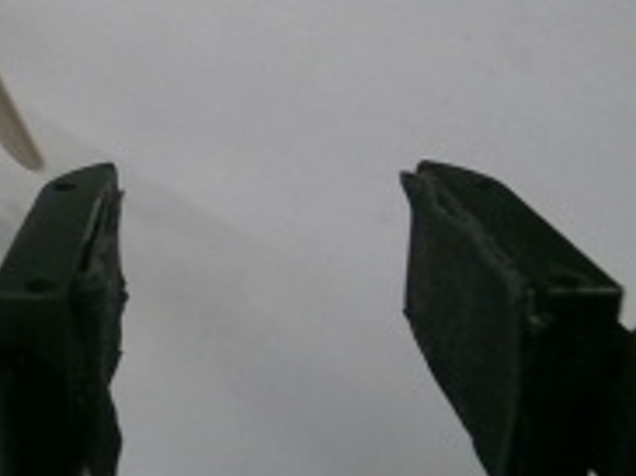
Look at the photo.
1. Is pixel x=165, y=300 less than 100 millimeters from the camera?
No.
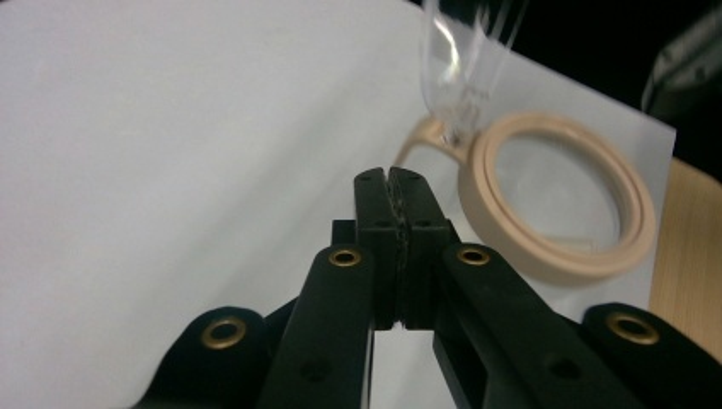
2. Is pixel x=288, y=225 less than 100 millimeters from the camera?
No.
